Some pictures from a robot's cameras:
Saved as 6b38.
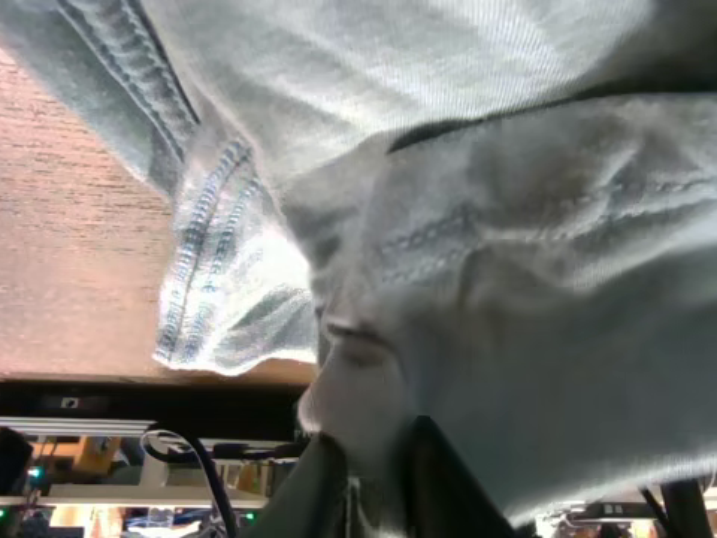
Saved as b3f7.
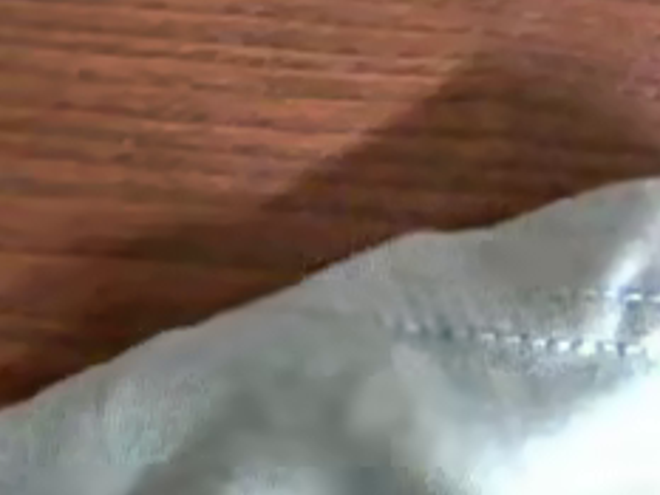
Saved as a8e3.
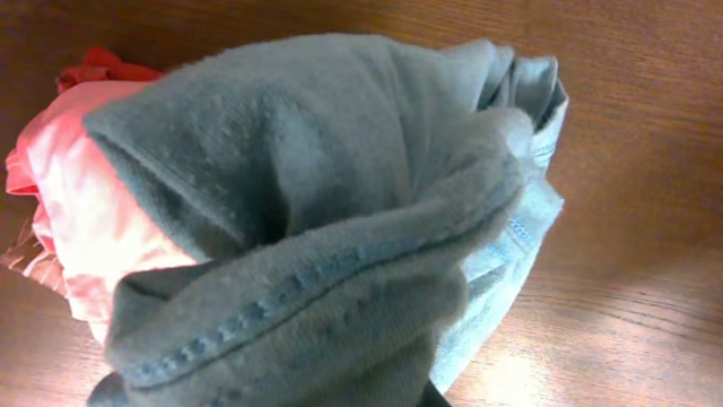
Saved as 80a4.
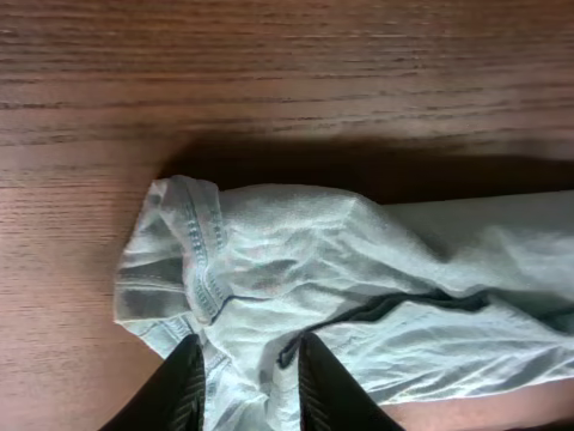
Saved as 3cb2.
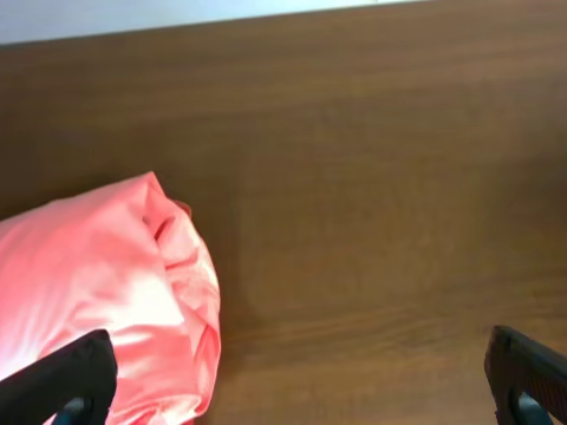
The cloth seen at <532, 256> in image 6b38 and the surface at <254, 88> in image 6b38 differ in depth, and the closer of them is the surface at <254, 88> in image 6b38.
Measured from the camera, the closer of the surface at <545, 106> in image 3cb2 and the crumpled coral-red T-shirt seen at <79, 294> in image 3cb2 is the crumpled coral-red T-shirt seen at <79, 294> in image 3cb2.
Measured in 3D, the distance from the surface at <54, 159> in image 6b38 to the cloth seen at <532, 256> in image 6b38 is 11.5 cm.
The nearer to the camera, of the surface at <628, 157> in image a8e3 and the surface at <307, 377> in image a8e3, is the surface at <307, 377> in image a8e3.
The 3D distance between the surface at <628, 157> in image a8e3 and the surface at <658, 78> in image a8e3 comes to 6.2 cm.
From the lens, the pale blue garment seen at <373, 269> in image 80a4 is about 15.4 cm away.
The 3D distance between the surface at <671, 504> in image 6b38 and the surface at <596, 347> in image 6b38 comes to 31.1 cm.
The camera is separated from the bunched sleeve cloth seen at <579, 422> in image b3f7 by 11.5 cm.
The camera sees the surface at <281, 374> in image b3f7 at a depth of 10.8 cm.
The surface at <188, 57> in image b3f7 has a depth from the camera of 11.6 cm.
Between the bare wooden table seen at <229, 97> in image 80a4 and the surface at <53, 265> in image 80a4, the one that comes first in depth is the bare wooden table seen at <229, 97> in image 80a4.
